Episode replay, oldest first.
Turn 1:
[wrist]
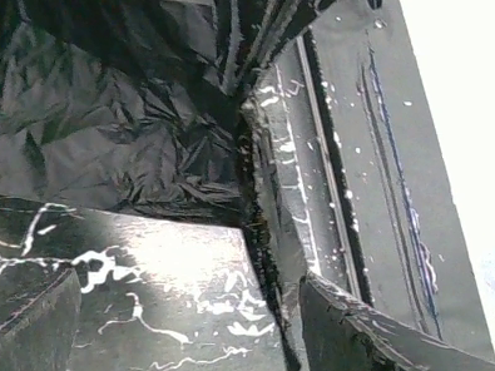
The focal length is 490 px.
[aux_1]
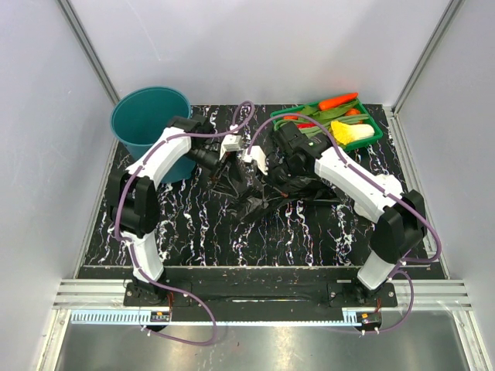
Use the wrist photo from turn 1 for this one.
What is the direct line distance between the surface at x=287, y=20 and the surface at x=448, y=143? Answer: Roughly 39.5 cm
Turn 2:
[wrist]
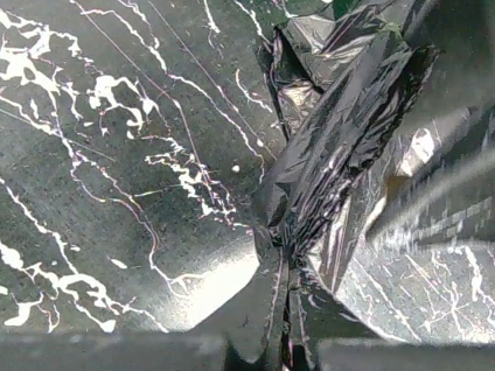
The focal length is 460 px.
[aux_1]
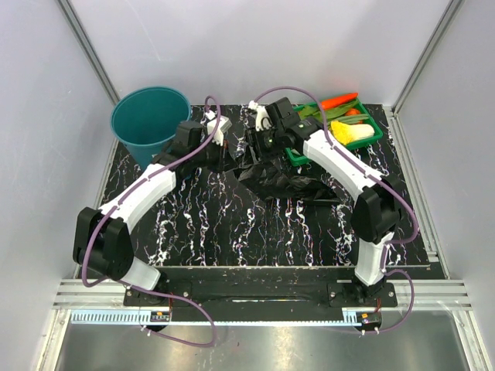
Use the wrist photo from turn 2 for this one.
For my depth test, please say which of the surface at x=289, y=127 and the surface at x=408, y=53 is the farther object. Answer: The surface at x=289, y=127
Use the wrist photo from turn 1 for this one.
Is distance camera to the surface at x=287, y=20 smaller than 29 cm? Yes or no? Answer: Yes
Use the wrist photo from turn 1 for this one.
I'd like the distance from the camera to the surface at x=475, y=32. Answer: Roughly 56.8 cm
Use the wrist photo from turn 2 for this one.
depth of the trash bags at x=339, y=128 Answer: Roughly 13.0 cm
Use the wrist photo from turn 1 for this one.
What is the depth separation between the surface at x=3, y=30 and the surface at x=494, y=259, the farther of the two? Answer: Roughly 16.6 cm
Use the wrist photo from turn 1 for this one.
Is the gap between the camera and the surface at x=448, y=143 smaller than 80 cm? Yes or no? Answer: Yes
